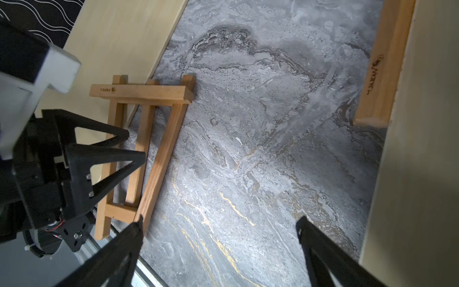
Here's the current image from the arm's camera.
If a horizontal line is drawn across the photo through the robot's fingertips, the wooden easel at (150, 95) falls above it.
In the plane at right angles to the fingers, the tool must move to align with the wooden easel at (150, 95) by 119 mm left and 33 mm up.
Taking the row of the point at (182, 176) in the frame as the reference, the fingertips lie below it.
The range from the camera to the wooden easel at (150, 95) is 260 mm.
